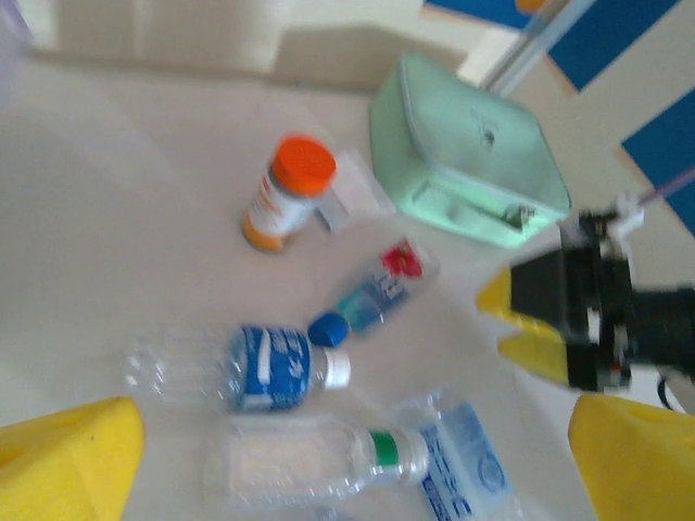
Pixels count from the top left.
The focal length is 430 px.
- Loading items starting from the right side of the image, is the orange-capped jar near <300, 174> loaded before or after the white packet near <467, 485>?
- After.
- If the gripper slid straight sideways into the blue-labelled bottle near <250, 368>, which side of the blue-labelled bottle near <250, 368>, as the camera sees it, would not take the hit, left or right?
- Left.
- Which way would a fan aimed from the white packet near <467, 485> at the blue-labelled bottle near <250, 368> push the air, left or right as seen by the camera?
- Left.
